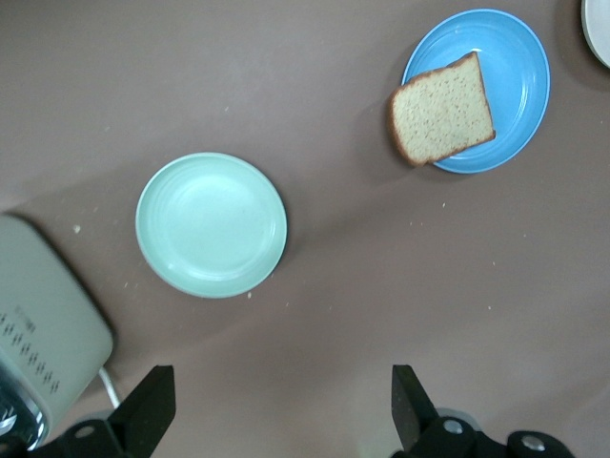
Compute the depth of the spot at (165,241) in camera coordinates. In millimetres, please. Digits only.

507

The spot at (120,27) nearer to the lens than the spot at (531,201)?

Yep.

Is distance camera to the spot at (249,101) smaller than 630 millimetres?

Yep.

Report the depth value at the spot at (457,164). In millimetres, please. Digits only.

501

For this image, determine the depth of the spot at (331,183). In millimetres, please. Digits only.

515

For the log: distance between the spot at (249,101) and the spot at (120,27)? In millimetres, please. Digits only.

174

